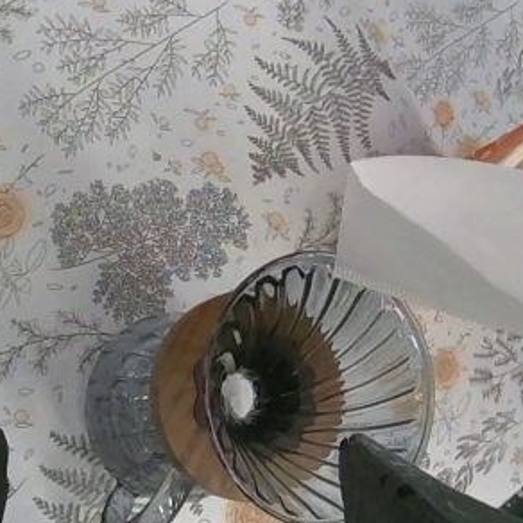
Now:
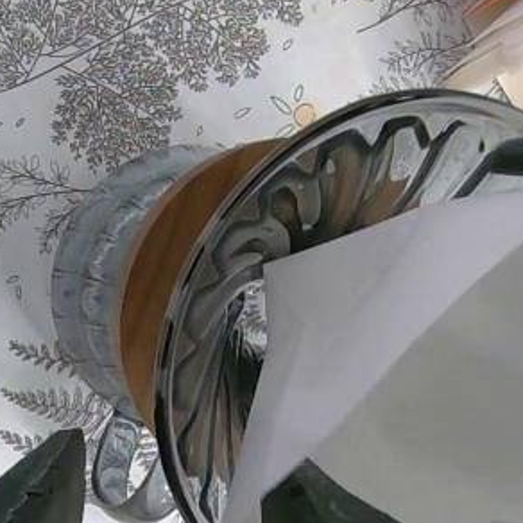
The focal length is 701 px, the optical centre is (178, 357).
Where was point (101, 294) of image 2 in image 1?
[129, 385]
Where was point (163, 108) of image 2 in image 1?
[163, 289]
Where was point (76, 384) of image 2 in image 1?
[92, 467]
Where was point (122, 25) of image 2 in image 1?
[140, 239]
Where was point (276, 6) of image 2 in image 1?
[232, 237]
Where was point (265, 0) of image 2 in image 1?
[226, 234]
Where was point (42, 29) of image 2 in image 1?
[93, 236]
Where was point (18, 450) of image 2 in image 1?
[46, 514]
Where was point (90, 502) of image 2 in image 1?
out of view
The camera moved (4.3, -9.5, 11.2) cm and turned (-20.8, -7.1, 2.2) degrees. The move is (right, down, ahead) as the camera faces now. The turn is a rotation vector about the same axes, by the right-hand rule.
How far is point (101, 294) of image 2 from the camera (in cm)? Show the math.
In image 1: (129, 385)
Lens distortion: small
Without the rotation = (129, 385) rotated by (20.8, 7.1, -2.2) degrees = (213, 122)
Parallax in y = 122 - 294 = -172 px
Pixels from centre = 122 - 357 = -235 px
Depth = (focal length × move down - pixels from centre × move ahead) / parallax = (701 × (-9.5) - (-235) × 11.2) / (-172) = (-6659.5 - (-2632)) / (-172) = -4027.5 / (-172) = 23.4 cm
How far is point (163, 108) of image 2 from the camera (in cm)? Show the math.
In image 1: (163, 289)
Lens distortion: small
Without the rotation = (163, 289) rotated by (20.8, 7.1, -2.2) degrees = (246, 7)
Parallax in y = 7 - 108 = -101 px
Pixels from centre = 7 - 357 = -350 px
Depth = (focal length × move down - pixels from centre × move ahead) / parallax = (701 × (-9.5) - (-350) × 11.2) / (-101) = (-6659.5 - (-3920)) / (-101) = -2739.5 / (-101) = 27.1 cm
